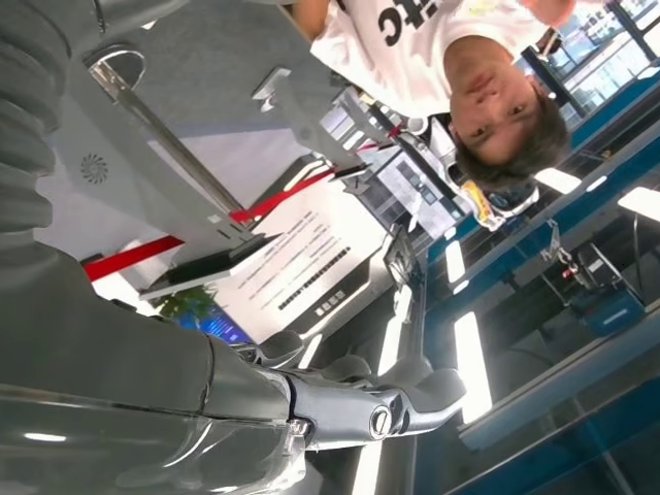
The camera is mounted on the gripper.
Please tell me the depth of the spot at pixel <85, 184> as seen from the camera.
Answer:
1.44 m
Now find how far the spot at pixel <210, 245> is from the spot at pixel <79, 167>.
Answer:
0.47 m
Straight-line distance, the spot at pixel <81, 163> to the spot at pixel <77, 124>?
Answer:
0.12 m
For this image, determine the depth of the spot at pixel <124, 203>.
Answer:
1.44 m
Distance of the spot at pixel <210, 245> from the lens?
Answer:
1.43 m
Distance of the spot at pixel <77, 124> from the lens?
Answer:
1.39 m
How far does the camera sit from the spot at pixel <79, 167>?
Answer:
1.42 m
